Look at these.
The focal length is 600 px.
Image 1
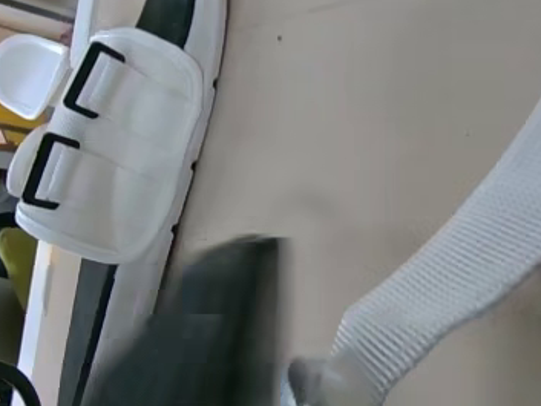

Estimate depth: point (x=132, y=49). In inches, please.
It's about 10.6 inches away.
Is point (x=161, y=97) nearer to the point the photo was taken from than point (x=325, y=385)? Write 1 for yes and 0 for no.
0
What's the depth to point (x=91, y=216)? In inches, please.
That's 11.0 inches.
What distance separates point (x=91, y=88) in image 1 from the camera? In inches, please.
It's about 10.5 inches away.
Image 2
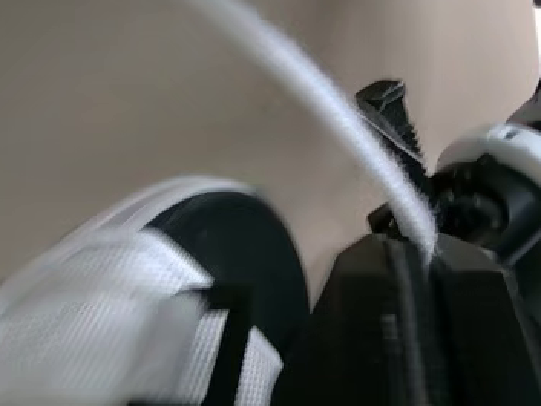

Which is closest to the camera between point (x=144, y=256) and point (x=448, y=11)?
Point (x=144, y=256) is closer to the camera.
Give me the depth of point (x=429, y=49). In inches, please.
Approximately 13.0 inches.
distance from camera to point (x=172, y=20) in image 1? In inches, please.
The depth is 11.1 inches.
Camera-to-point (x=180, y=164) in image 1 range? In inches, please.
I'd say 11.2 inches.
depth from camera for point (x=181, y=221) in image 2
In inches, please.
It's 5.9 inches away.
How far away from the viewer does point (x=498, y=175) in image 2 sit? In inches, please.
Around 6.3 inches.
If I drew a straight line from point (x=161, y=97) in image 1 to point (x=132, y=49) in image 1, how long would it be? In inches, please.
~0.9 inches
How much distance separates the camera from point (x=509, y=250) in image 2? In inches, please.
Looks like 5.8 inches.
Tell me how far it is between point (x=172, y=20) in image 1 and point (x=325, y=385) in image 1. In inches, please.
approx 8.9 inches
